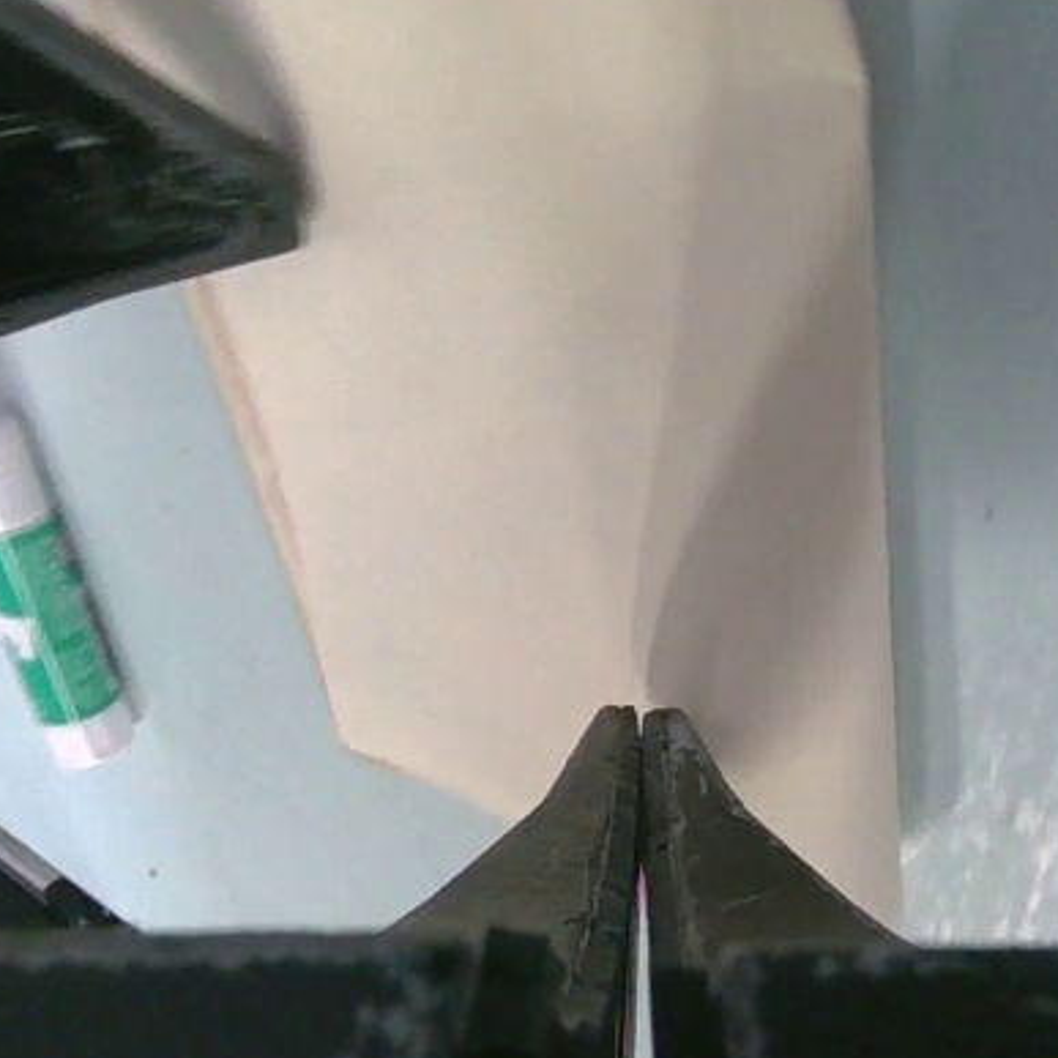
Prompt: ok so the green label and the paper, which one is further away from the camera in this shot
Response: the green label

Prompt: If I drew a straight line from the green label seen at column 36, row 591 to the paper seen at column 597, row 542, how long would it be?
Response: 152 mm

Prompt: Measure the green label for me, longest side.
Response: 46 mm

